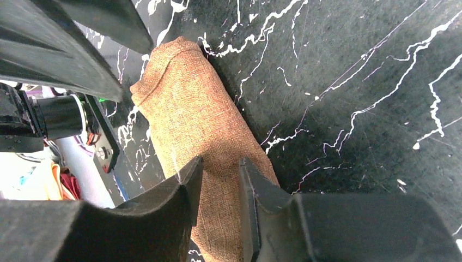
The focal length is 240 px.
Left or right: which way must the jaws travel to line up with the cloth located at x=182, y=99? left
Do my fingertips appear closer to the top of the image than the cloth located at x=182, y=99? no
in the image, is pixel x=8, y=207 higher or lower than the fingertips lower
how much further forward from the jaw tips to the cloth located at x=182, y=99 ~1.3in
